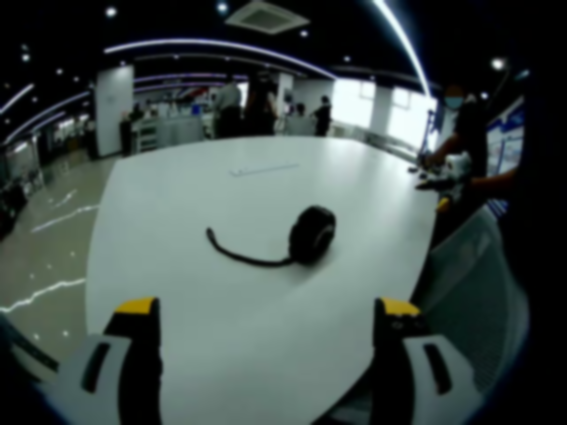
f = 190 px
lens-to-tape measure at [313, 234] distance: 27.3 cm
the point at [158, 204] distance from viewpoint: 39.8 cm
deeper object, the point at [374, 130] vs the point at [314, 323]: the point at [374, 130]
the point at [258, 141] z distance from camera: 112.6 cm
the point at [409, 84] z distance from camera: 334.3 cm
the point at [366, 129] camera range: 495.2 cm
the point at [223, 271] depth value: 26.9 cm
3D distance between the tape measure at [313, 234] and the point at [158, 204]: 37.4 cm
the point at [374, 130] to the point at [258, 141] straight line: 533.4 cm
